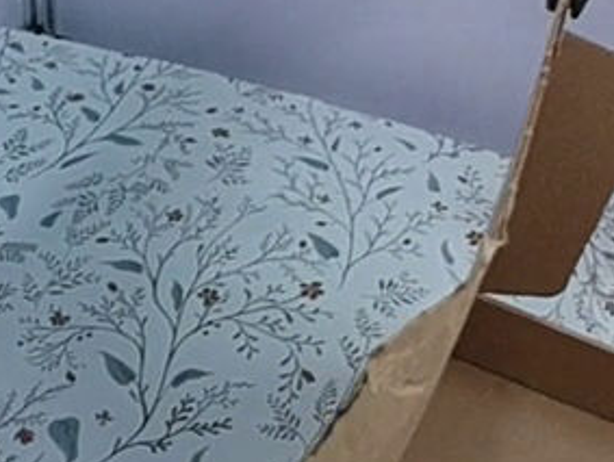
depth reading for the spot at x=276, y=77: 82 cm
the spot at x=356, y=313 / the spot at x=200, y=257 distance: 12 cm
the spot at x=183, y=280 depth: 52 cm
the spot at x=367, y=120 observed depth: 73 cm
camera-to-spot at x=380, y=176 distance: 66 cm
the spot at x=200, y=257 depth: 55 cm
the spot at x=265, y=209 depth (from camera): 60 cm
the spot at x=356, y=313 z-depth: 53 cm
